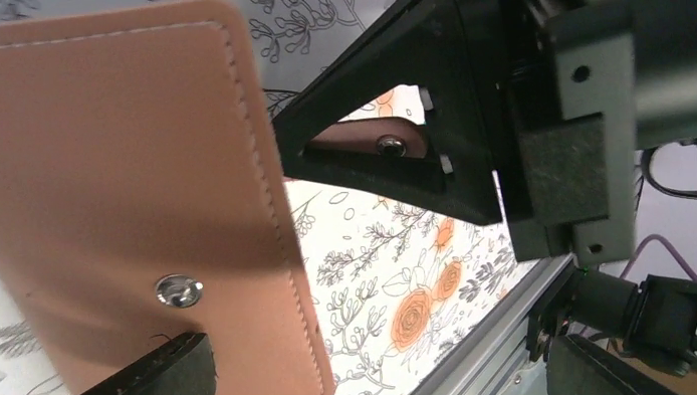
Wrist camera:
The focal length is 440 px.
Would you say point (x=524, y=236) or point (x=592, y=392) is farther from the camera?
Point (x=524, y=236)
Could you estimate how far point (x=11, y=259) is from the camera, in cm? Round it.
9 cm
Is point (x=495, y=151) in front of point (x=327, y=14), as seen from the camera? Return a boolean.
True
Please report the distance between the lens and point (x=454, y=263). Answer in cm. Round it.
28 cm
For this image, determine the depth of point (x=59, y=365). Answer in cm. Round it.
11 cm
Say how far point (x=524, y=236) is from point (x=592, y=392). Answer in cm. Round it.
4 cm
